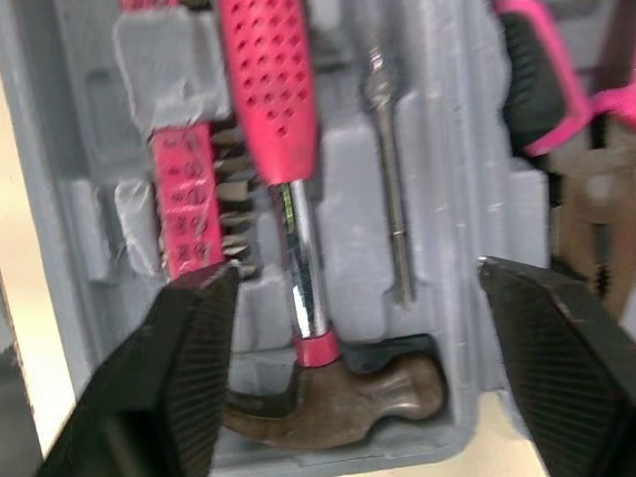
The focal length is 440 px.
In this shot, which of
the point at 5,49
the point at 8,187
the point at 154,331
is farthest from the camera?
the point at 8,187

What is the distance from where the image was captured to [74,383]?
0.435 ft

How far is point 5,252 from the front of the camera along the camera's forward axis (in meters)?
0.152

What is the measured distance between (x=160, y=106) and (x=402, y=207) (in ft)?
0.248

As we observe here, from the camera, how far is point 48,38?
12.9cm

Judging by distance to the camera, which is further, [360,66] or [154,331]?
[360,66]

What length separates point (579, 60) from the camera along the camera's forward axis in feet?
0.413

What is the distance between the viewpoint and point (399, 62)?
0.124 meters

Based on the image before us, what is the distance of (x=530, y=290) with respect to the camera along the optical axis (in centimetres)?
7.8

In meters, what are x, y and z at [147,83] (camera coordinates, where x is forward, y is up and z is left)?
(0.124, 0.044, 0.048)

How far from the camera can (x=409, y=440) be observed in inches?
5.36

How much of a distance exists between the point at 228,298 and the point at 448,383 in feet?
0.261

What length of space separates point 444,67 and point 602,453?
0.321 feet

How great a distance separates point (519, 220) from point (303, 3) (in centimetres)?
9.0

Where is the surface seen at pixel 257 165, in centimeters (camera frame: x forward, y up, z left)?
(12.8, 2.1, 1.8)

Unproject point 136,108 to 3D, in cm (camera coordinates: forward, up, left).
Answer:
(12.4, 3.7, 5.2)

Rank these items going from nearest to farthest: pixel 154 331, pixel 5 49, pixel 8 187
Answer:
pixel 154 331 → pixel 5 49 → pixel 8 187

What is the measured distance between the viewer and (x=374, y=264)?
5.21 inches

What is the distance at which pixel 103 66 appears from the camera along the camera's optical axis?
0.437 feet

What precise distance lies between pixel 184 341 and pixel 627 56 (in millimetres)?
137

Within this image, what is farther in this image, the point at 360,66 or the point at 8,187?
the point at 8,187

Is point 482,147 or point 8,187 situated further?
point 8,187

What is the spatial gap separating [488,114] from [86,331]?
0.447 ft
